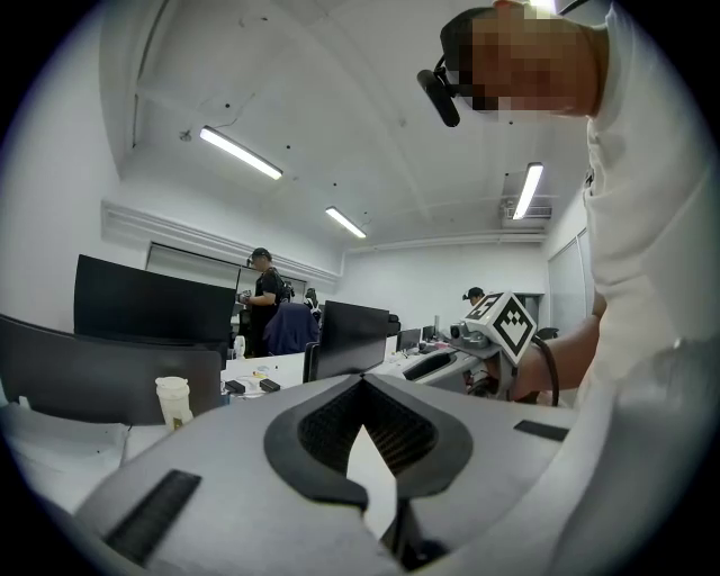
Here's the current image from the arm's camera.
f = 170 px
Q: Tell me how far into the scene pixel (299,223) sits, measured from the camera.
A: From the viewpoint of this photo, pixel (299,223) is 13.1 feet away.
Q: Hey, which is nearer the camera, pixel (354,241) or pixel (208,221)?
A: Of pixel (354,241) and pixel (208,221), the camera is closer to pixel (208,221).
Q: Relative to the camera, is pixel (369,275) farther off than pixel (224,235)?
A: yes
Q: is pixel (354,268) further away than 30 feet from cam
A: no
Q: Pixel (289,249) — depth?
A: The z-distance from the camera to pixel (289,249) is 12.3 feet.
Q: For the log: distance between pixel (354,241) and pixel (208,221)?
A: Pixel (354,241) and pixel (208,221) sit about 12.1 feet from each other.
